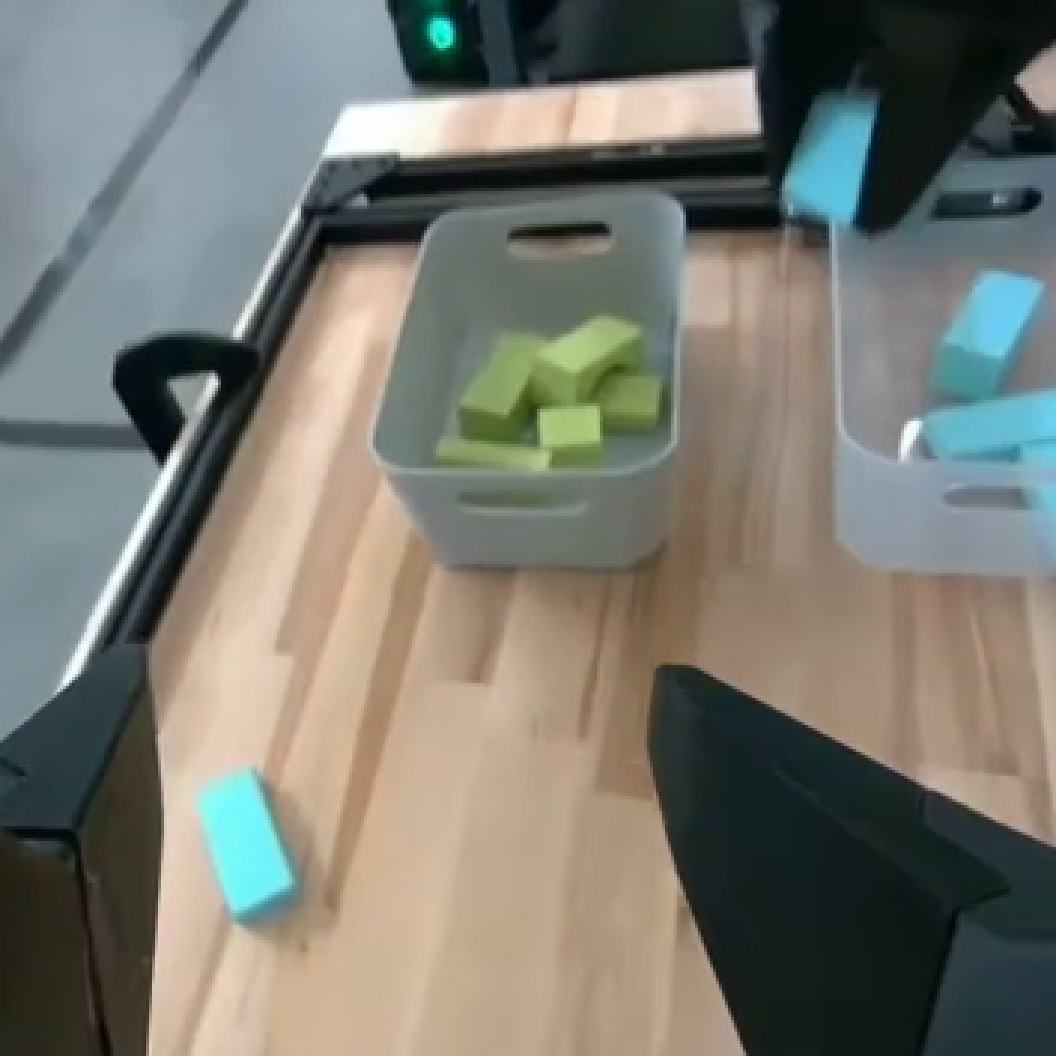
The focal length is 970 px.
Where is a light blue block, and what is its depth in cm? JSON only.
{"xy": [255, 869], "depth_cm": 40.3}
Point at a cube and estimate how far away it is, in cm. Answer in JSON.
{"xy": [601, 347], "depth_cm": 51.0}
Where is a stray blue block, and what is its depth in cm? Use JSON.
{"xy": [976, 431], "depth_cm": 44.3}
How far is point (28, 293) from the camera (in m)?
2.382
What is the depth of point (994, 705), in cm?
38.5
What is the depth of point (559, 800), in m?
0.405
